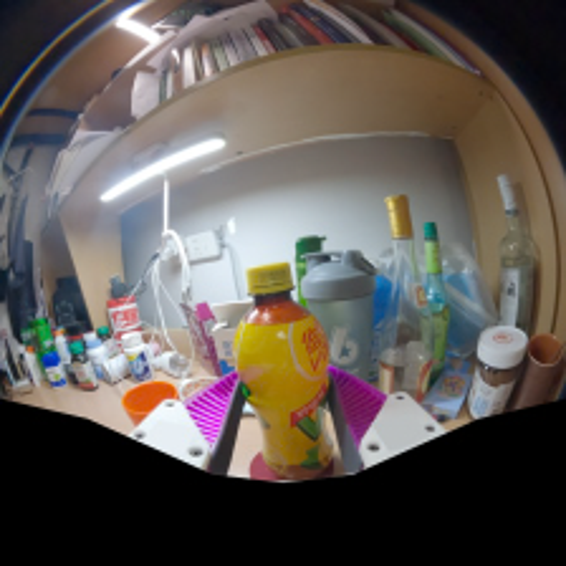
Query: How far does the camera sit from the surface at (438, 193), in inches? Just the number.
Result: 18.1
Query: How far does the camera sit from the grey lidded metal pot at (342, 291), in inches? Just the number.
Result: 8.8
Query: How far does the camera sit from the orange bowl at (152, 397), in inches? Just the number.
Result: 8.5
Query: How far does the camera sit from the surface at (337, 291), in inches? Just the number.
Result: 8.8
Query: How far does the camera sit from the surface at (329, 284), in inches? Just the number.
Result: 8.9
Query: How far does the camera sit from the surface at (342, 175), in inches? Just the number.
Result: 20.4
